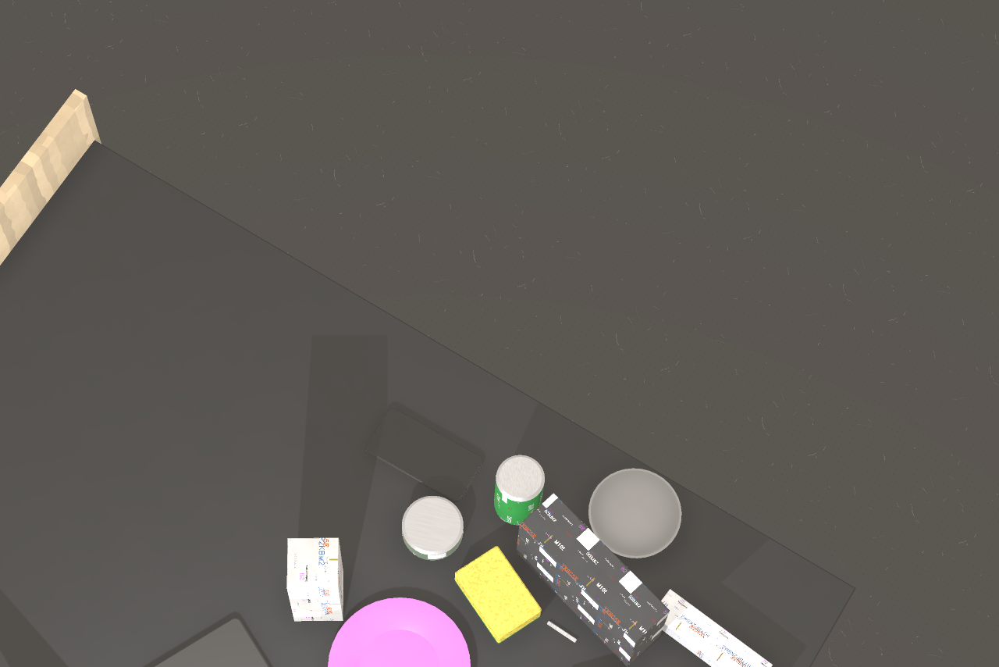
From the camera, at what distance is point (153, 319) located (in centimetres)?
339.8

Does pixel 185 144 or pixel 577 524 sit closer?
pixel 577 524

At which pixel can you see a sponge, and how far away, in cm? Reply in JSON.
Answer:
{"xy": [497, 594], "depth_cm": 322.9}

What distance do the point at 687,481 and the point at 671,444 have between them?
0.232 ft

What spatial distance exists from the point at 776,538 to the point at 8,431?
4.469 feet

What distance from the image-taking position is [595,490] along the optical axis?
3.29 metres

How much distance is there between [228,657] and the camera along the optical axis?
3216mm

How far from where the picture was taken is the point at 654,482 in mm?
3311

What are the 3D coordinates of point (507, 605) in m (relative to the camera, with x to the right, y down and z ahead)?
(0.011, 0.370, 3.224)

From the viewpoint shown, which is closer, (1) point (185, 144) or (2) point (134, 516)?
(2) point (134, 516)

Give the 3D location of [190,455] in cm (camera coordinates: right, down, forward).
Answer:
(-43.3, 17.2, 332.8)

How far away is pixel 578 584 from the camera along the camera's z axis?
3.13 m

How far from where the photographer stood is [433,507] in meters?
3.27

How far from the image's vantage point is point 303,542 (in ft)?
10.17

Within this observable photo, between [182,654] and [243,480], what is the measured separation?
0.854 feet

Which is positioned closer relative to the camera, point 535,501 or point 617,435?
point 535,501

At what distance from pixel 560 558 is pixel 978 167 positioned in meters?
1.50

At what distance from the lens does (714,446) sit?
407.3 centimetres

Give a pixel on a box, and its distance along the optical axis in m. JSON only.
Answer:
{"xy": [591, 579], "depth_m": 3.131}
